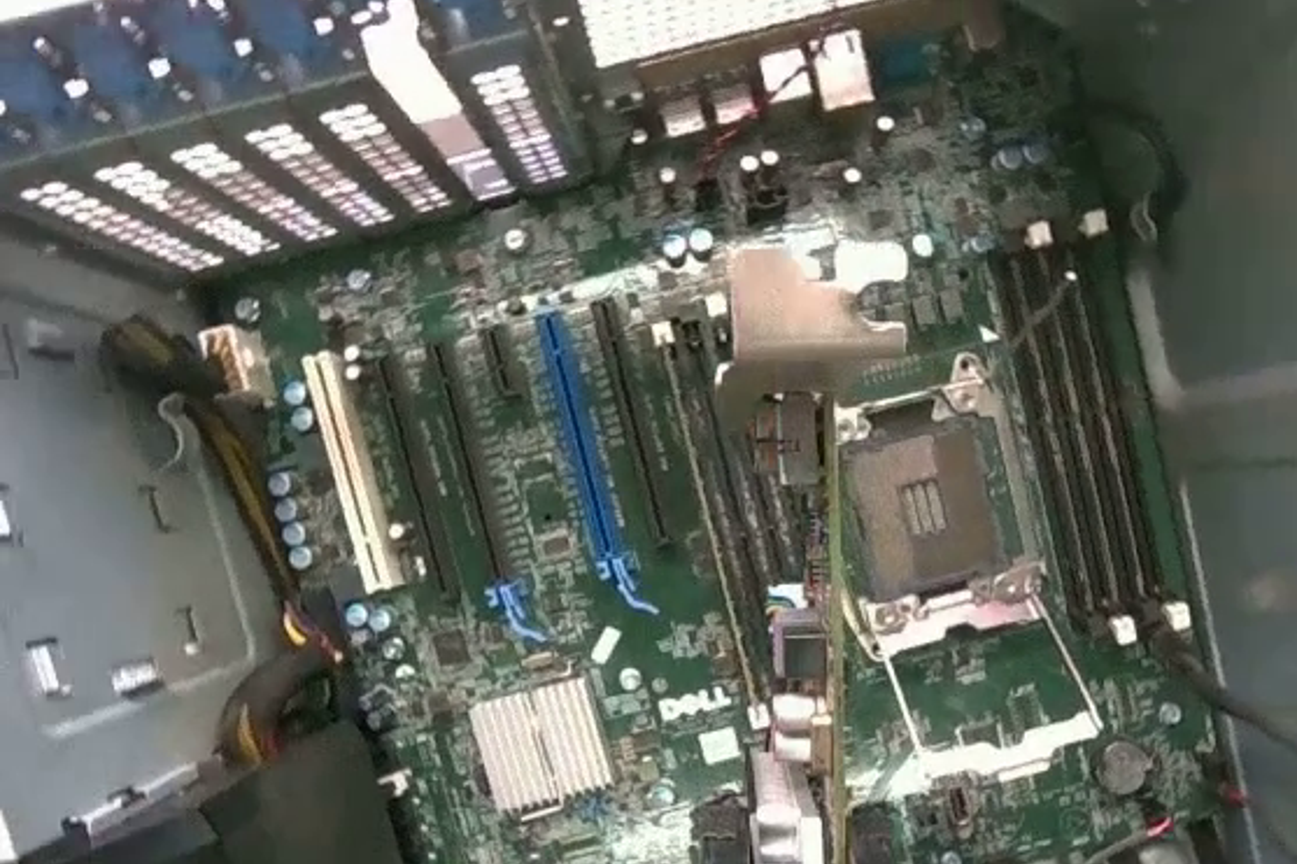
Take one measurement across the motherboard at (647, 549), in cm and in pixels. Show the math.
Real size ≈ 30.5 cm
Endpoints: (347, 637), (1148, 405)
Apparent size = √((1148 − 347)² + (637 − 405)²) = 834 px
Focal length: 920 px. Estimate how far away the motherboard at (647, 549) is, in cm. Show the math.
Depth = focal length × real size ÷ apparent size = 920 × 30.5 ÷ 834 = 33.6 cm
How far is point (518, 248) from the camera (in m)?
0.33
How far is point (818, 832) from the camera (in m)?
0.14
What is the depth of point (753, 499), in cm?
33.6
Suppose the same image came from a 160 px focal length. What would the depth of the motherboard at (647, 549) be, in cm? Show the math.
Depth = focal length × real size ÷ apparent size = 160 × 30.5 ÷ 834 = 5.9 cm
